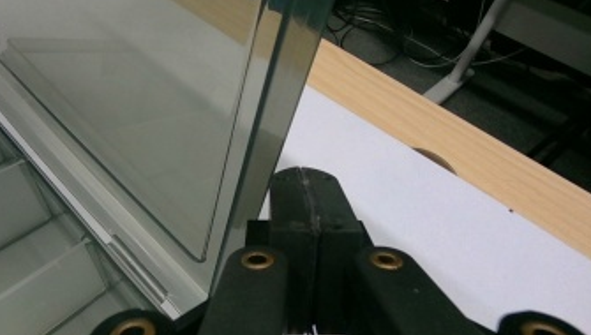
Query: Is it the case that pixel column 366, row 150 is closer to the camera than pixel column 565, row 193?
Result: Yep.
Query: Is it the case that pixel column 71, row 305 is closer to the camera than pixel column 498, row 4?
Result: Yep.
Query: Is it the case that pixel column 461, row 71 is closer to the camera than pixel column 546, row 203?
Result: Nope.
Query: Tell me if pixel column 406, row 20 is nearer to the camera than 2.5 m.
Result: Yep.
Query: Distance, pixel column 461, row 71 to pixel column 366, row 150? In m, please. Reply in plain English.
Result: About 1.42 m, straight-line.
